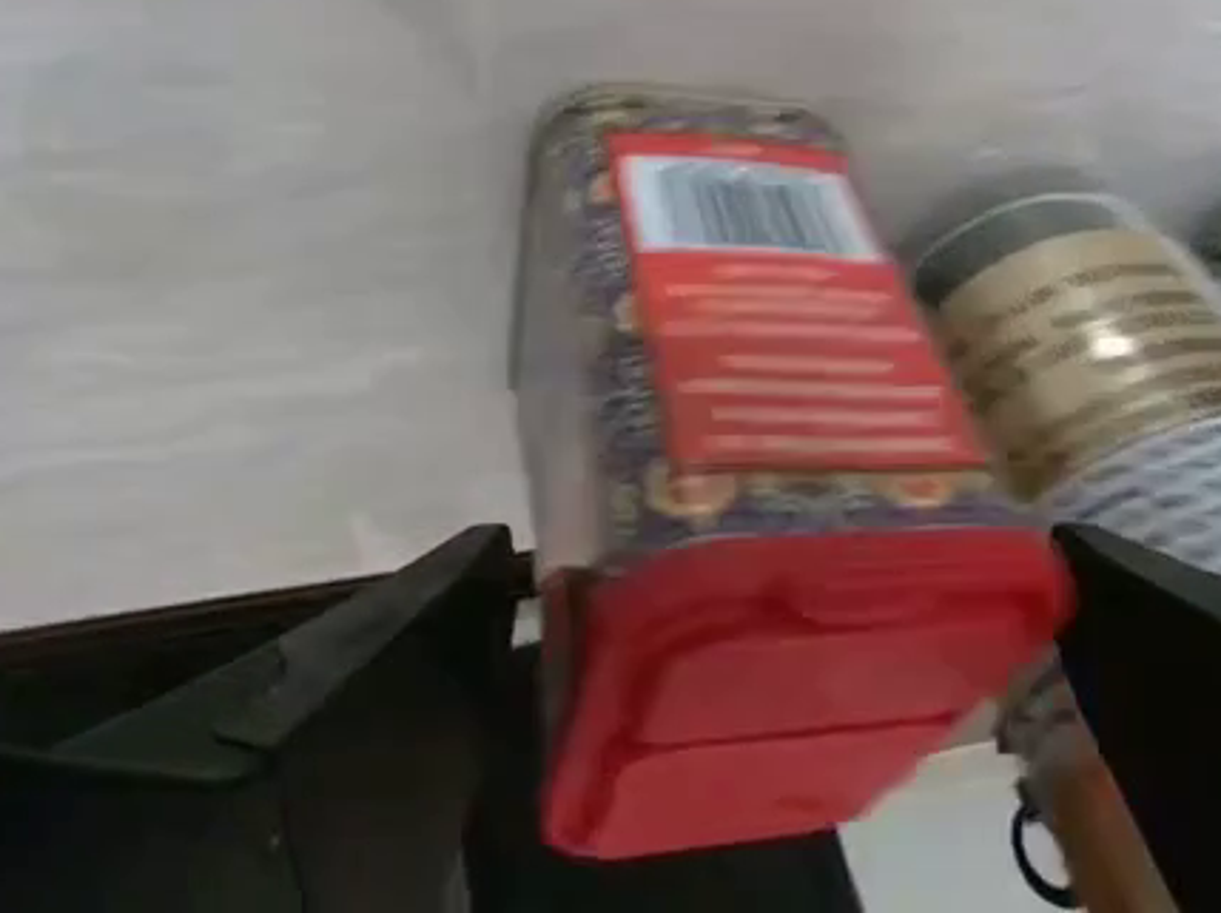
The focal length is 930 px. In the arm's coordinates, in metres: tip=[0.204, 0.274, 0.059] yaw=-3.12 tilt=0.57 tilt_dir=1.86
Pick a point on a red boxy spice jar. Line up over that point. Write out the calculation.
Red boxy spice jar: at (806, 584)
Where the gripper would land: (789, 561)
Error right in the picture ~ -0.003 m
Error up in the picture ~ 0.024 m (as if seen from straight overhead; perspective puts the point's pixel below the landing spot)
Picture right, in the arm's axes = (cos(yaw), sin(yaw)) = (cos(-3.12), sin(-3.12)) = (-1.000, -0.022)
Picture up, in the arm's axes = (-sin(yaw), cos(yaw)) = (0.022, -1.000)
Move = error right * picture right + error up * picture up = -0.003 * (-1.000, -0.022) + 0.024 * (0.022, -1.000) = (0.004, -0.024) m
Target = tip + move = (0.204, 0.274) + (0.004, -0.024) = (0.208, 0.250) m
Distance to move = sqrt(0.004**2 + (-0.024)**2) = 0.024 m
Lined up before the move (within 0.02 m)? 0.024 >= 0.02, so no
